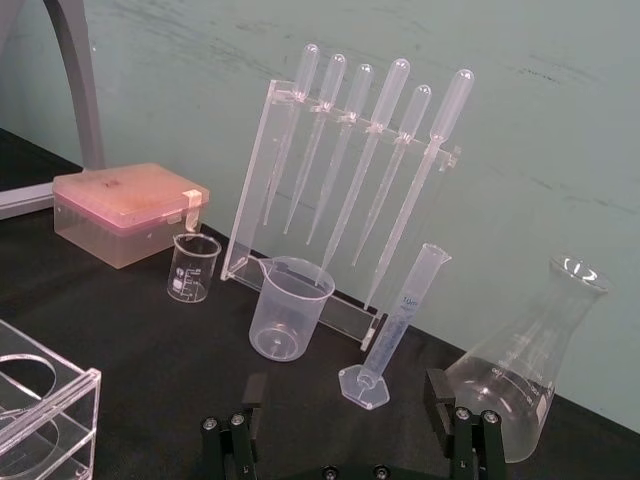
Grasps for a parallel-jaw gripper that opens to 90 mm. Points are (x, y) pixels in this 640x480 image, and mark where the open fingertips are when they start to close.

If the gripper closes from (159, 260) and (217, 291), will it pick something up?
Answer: Yes

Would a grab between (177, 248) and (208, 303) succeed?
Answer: Yes

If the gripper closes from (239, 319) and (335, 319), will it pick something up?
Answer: Yes

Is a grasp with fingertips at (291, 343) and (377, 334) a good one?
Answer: No

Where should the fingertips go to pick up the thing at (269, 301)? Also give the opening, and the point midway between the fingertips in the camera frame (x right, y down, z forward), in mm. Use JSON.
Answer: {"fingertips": [[247, 301], [321, 337]], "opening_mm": 65, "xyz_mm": [-31, 57, 307]}

